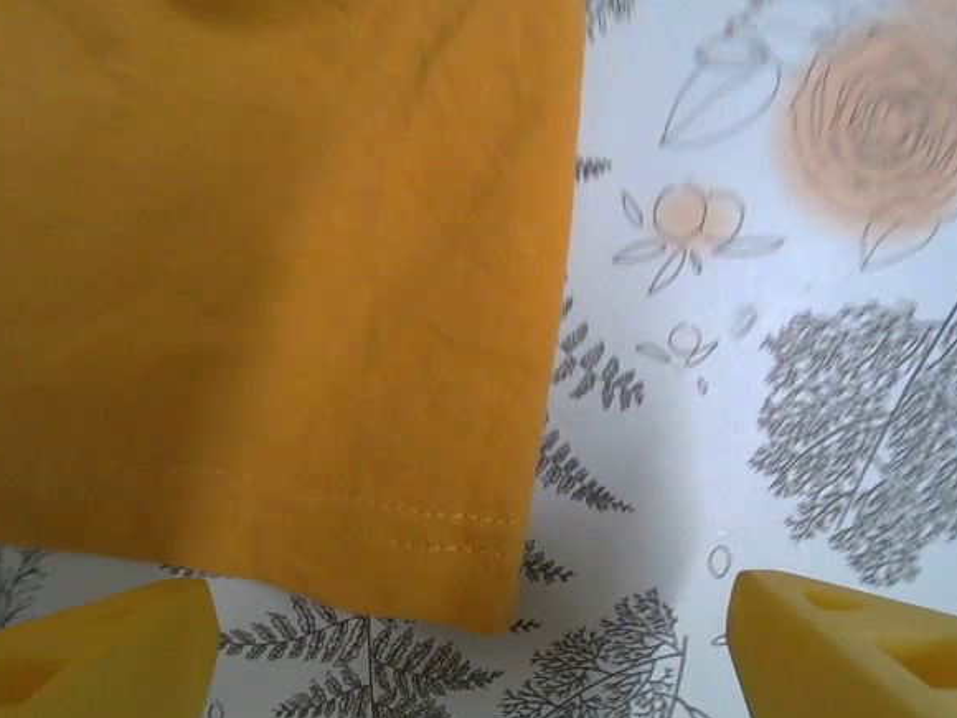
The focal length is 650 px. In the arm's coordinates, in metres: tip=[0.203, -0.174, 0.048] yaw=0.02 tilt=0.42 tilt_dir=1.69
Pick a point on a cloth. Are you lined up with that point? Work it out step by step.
Cloth: at (249, 212)
Spot straight below the gripper: (477, 539)
Offset right in the image ~ -0.042 m
Offset up in the image ~ 0.064 m
Image right, in the arm's axes = (cos(yaw), sin(yaw)) = (cos(0.02), sin(0.02)) = (1.000, 0.020)
Image up, in the arm's axes = (-sin(yaw), cos(yaw)) = (-0.020, 1.000)
Move = offset right * image right + offset up * image up = -0.042 * (1.000, 0.020) + 0.064 * (-0.020, 1.000) = (-0.043, 0.063) m
New position = tip + move = (0.203, -0.174) + (-0.043, 0.063) = (0.160, -0.111) m
Length of the move = sqrt((-0.043)**2 + 0.063**2) = 0.076 m
Lined up (within 0.02 m)? 0.076 >= 0.02, so no
